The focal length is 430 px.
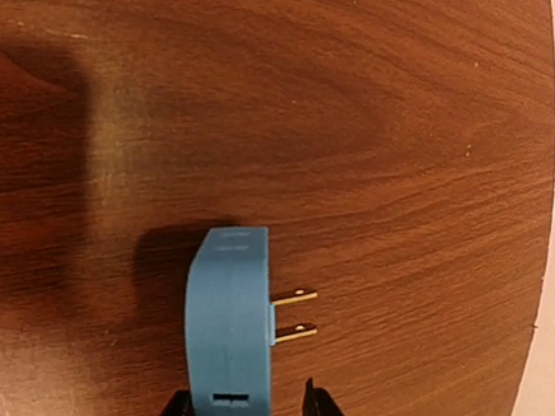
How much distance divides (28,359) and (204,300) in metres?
0.066

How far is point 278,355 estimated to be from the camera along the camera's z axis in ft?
0.493

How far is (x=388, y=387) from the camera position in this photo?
0.614 ft

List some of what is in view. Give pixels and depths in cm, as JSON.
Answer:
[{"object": "blue adapter", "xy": [231, 346], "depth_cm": 8.3}]

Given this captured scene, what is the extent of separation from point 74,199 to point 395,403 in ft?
0.565

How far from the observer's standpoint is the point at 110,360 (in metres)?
0.119

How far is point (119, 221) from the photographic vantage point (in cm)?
11.5

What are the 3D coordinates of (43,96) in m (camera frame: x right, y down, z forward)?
(-0.061, -0.029, 0.099)

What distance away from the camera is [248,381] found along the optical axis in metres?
0.084

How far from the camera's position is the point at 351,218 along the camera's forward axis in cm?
15.7

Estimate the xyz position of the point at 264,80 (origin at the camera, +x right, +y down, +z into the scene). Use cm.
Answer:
(-0.4, -4.0, 13.1)

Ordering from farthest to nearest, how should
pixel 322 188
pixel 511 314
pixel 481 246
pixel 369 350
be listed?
pixel 511 314
pixel 481 246
pixel 369 350
pixel 322 188

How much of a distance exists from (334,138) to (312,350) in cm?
7.9

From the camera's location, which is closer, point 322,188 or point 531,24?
point 322,188

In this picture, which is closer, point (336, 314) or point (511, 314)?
point (336, 314)

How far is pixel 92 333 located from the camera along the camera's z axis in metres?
0.115

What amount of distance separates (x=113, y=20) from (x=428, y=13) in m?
0.130

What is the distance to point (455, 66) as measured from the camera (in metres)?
0.178
